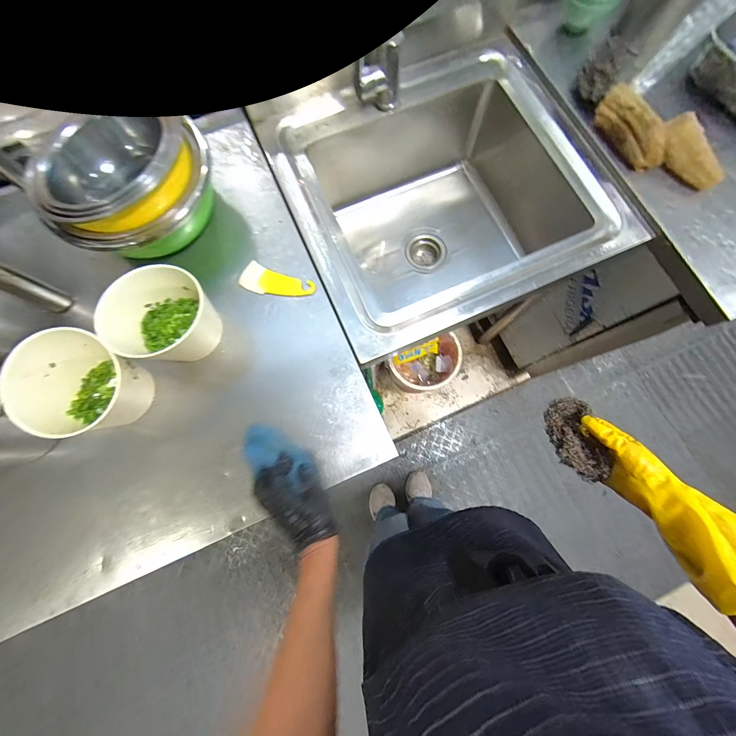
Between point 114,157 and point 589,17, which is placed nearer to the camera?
point 114,157

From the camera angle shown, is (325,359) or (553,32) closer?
(325,359)

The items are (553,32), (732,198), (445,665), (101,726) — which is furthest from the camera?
(101,726)

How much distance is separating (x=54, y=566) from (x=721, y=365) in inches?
92.88

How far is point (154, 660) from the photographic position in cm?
115.4

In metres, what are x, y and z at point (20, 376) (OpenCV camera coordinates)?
(-0.470, 0.012, 0.419)

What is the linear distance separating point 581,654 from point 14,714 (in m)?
1.98

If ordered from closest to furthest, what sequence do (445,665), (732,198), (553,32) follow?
(445,665), (732,198), (553,32)

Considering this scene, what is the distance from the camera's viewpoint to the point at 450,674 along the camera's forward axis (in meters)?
0.21

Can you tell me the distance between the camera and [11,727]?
1097 mm

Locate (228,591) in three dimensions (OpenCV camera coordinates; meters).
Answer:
(-0.523, 0.834, 1.159)

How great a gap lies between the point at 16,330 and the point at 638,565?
198.2 centimetres

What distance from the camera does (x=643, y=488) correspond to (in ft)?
1.32

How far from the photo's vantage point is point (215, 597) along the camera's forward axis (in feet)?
3.79

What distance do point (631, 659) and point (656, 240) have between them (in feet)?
2.22

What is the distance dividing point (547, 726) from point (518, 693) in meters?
0.03

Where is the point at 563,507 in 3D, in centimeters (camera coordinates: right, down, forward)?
(78.8, 56.3, 125.3)

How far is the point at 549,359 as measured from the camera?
1.06 metres

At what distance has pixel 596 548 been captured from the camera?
4.003 feet

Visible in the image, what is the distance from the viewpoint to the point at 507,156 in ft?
2.40

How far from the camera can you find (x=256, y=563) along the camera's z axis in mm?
1182

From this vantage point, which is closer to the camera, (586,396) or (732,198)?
(732,198)

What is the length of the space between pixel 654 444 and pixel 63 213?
2.04 meters
